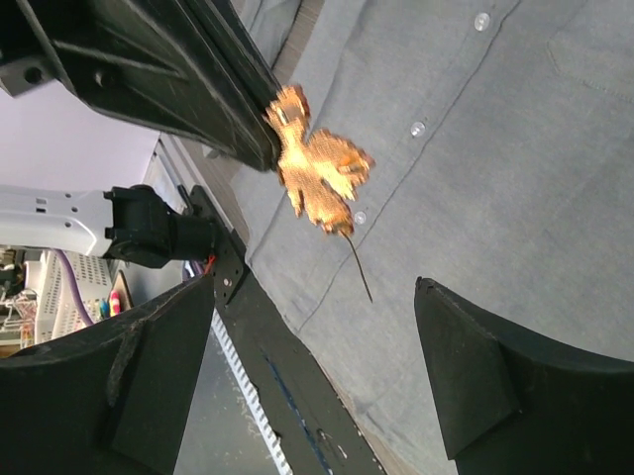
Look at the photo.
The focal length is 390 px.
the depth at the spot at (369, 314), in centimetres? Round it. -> 34 cm
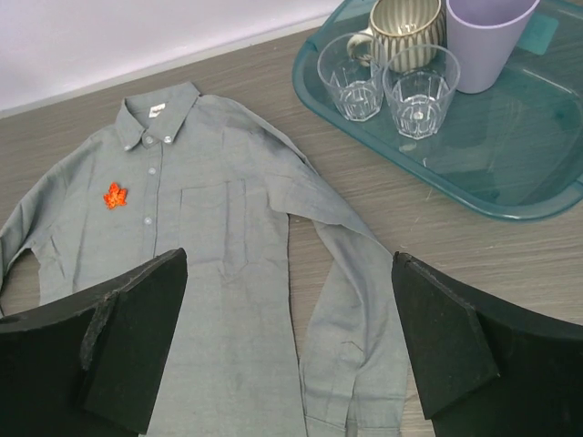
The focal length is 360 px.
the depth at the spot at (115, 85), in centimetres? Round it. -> 69 cm
